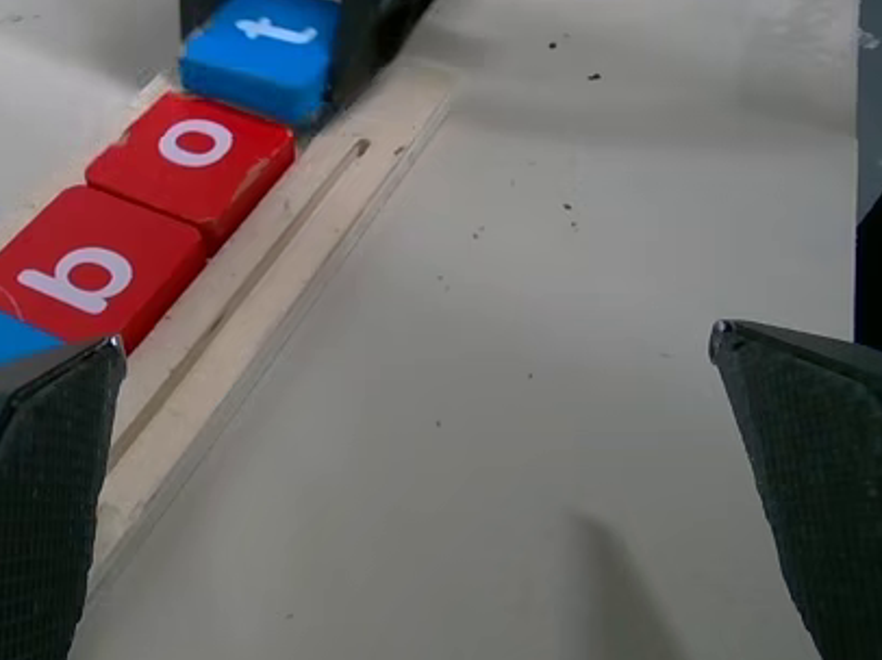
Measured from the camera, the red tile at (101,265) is 0.143m away.
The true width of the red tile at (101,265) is 0.029m.
